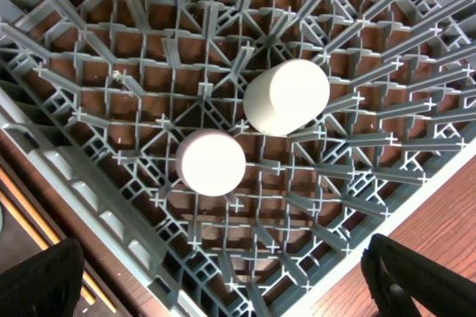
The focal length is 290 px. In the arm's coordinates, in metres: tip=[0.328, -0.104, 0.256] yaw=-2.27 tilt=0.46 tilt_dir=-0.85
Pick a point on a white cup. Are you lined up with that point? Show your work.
White cup: at (286, 93)
Where the gripper would land: (204, 191)
Offset right in the image ≈ 0.072 m
Offset up in the image ≈ 0.097 m
Image right, in the arm's axes = (cos(yaw), sin(yaw)) = (cos(-2.27), sin(-2.27)) = (-0.644, -0.765)
Image up, in the arm's axes = (-sin(yaw), cos(yaw)) = (0.765, -0.644)
Move = offset right · image right + offset up · image up = 0.072 · (-0.644, -0.765) + 0.097 · (0.765, -0.644) = (0.028, -0.118) m
New position = tip + move = (0.328, -0.104) + (0.028, -0.118) = (0.356, -0.222) m
Length of the move = √(0.028² + (-0.118)²) = 0.121 m
Lined up (within 0.02 m)? 0.121 ≥ 0.02, so no
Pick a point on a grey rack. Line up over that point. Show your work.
Grey rack: at (212, 276)
Where the gripper would land: (204, 191)
Offset right in the image ≈ 0.011 m
Offset up in the image ≈ -0.103 m
Image right, in the arm's axes = (cos(yaw), sin(yaw)) = (cos(-2.27), sin(-2.27)) = (-0.644, -0.765)
Image up, in the arm's axes = (-sin(yaw), cos(yaw)) = (0.765, -0.644)
Move = offset right · image right + offset up · image up = 0.011 · (-0.644, -0.765) + (-0.103) · (0.765, -0.644) = (-0.086, 0.058) m
New position = tip + move = (0.328, -0.104) + (-0.086, 0.058) = (0.242, -0.046) m
Length of the move = √((-0.086)² + 0.058²) = 0.104 m
Lined up already (within 0.02 m)? 0.104 ≥ 0.02, so no
